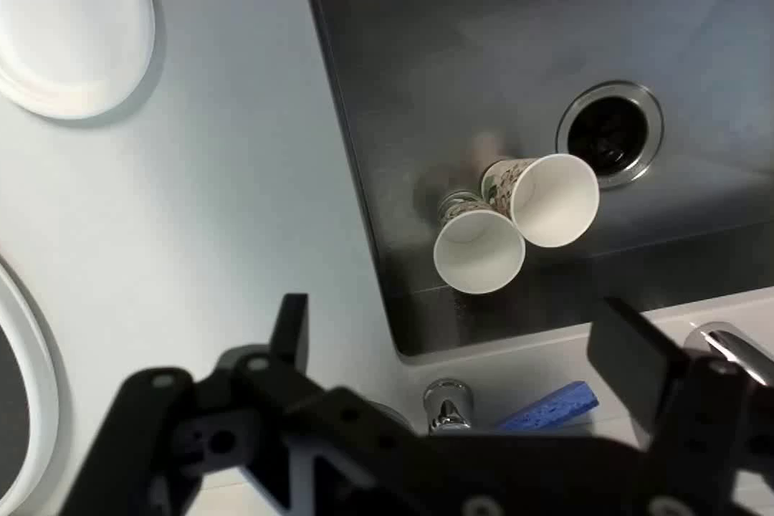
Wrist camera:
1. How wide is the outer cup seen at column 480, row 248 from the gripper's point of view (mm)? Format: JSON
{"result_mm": 90}
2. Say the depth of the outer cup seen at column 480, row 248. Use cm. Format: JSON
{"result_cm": 54.0}
